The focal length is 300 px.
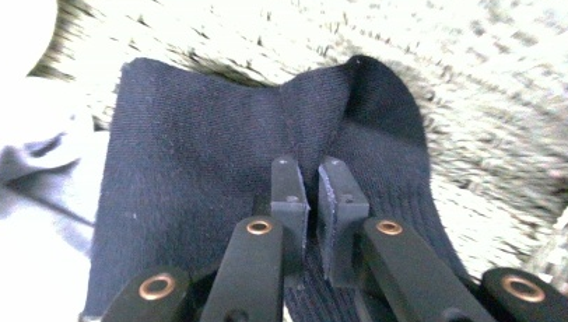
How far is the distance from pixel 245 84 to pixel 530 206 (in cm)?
12.5

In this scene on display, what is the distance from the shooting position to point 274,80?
0.13 metres

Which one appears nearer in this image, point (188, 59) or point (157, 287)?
point (157, 287)

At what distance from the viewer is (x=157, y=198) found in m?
0.09

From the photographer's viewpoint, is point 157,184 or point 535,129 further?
point 535,129

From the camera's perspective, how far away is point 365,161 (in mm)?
99

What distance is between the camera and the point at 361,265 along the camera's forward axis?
0.247 feet

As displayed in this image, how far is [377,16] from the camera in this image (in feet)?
0.38

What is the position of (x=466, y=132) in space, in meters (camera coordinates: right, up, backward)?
(0.072, 0.011, -0.121)

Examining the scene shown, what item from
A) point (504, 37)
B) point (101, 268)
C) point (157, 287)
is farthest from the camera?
point (504, 37)

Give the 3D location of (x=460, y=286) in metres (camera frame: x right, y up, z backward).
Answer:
(0.031, -0.022, -0.054)

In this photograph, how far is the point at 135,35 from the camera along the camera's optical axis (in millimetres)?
128

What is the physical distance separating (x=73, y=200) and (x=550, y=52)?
19.0cm

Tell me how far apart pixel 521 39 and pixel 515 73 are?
0.043 ft

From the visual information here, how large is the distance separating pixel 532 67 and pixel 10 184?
7.46 inches

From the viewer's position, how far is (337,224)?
0.08m

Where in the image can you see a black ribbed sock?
(214, 175)

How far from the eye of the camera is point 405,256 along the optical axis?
6.2cm
